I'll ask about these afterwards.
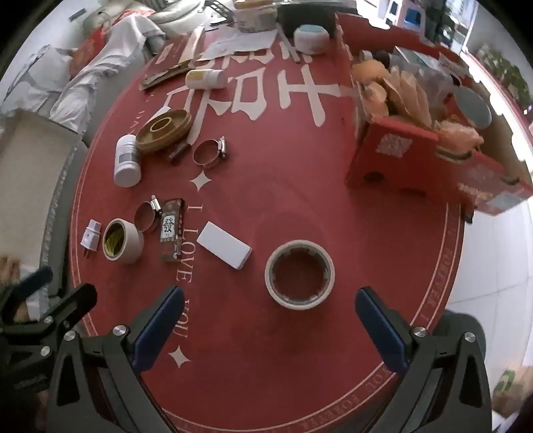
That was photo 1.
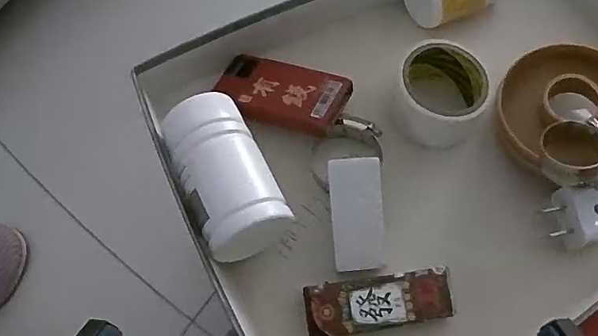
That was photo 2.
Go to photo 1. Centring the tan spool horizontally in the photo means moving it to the right.
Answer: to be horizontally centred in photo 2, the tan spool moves left.
